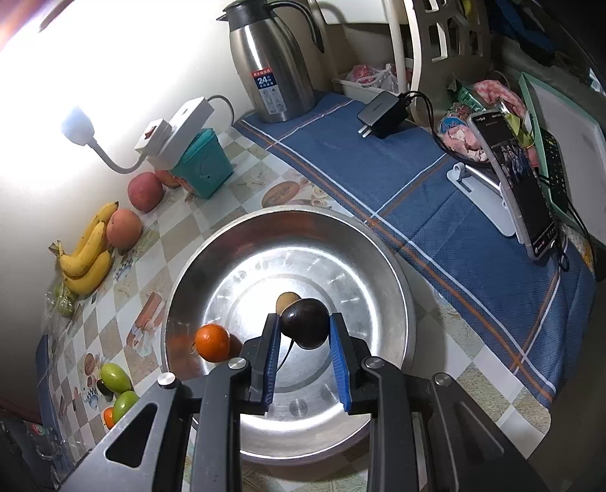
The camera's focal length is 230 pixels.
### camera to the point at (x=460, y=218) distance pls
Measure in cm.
20.9 centimeters

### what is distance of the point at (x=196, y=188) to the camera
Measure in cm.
31.0 centimeters

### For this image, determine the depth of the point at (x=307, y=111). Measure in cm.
38.9 centimeters

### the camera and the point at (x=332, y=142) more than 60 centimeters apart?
no

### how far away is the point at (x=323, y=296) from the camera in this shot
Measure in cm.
21.4 centimeters

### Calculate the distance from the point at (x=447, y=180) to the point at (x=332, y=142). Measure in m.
0.178 meters

